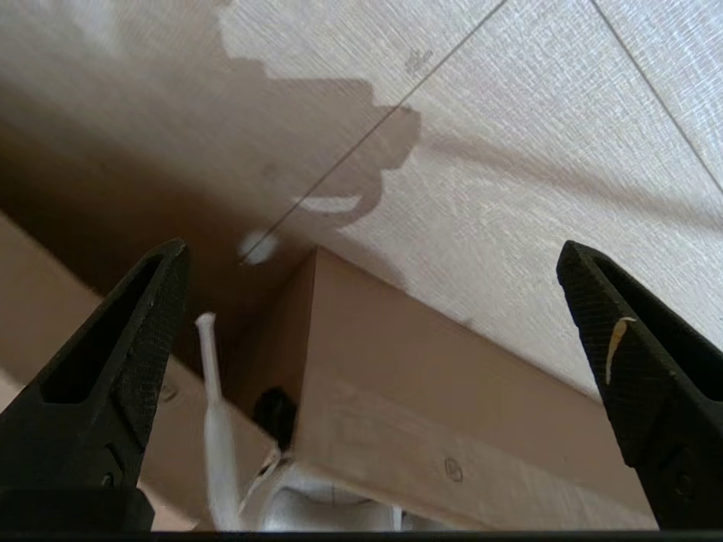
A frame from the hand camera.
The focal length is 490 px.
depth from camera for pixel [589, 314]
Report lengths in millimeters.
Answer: Pixel [589, 314] sits about 114 millimeters away.
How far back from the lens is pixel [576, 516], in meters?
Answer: Pixel [576, 516] sits about 0.275 meters away.
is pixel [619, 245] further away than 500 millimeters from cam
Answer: No
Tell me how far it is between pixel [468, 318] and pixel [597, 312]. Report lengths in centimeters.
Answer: About 22.8 centimeters.
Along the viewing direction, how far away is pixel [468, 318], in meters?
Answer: I'd estimate 0.336 meters.
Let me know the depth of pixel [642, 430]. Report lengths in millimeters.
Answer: That's 91 millimeters.
